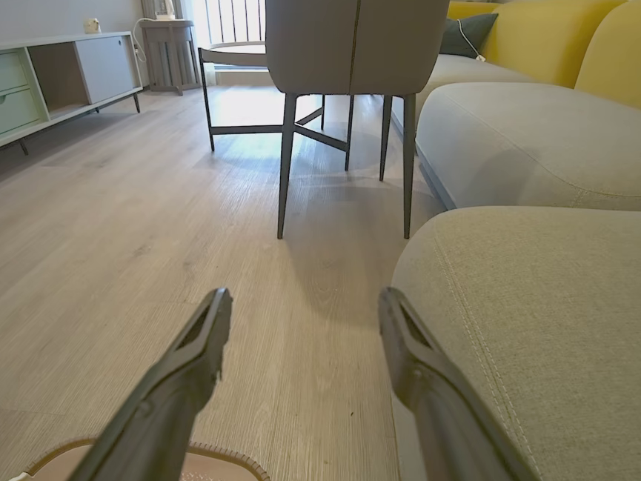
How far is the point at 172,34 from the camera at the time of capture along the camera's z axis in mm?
2997

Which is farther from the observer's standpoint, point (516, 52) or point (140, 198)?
point (516, 52)

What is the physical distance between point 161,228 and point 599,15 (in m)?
1.834

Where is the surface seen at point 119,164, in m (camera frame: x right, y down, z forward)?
(-0.940, -0.358, 1.669)

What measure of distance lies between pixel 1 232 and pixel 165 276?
68.9cm

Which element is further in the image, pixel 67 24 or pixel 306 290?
pixel 67 24

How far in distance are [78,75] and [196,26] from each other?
5.692 ft

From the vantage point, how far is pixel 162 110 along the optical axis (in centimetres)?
257.7

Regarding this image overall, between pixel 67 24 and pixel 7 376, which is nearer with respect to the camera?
pixel 7 376

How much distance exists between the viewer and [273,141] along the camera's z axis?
75.73 inches

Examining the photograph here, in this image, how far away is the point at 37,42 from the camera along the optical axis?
1576 millimetres

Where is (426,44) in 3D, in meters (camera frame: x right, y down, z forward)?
(0.247, -0.459, 0.865)

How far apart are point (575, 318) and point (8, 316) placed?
108.0 cm

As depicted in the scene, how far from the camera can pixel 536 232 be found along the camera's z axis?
1.440 feet

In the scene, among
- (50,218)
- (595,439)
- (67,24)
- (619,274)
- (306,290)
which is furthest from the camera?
(67,24)

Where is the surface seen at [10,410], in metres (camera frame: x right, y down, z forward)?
(-0.550, 0.303, 0.616)

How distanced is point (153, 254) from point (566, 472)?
1.036 m

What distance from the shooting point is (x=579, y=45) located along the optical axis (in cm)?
151.2

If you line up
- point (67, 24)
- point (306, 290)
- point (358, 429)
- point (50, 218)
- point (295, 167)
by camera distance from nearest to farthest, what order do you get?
point (358, 429), point (306, 290), point (50, 218), point (295, 167), point (67, 24)

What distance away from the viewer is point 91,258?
102.5 cm

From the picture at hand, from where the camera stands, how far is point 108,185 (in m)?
1.470

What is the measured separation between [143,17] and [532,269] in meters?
3.849

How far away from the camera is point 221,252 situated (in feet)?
3.452
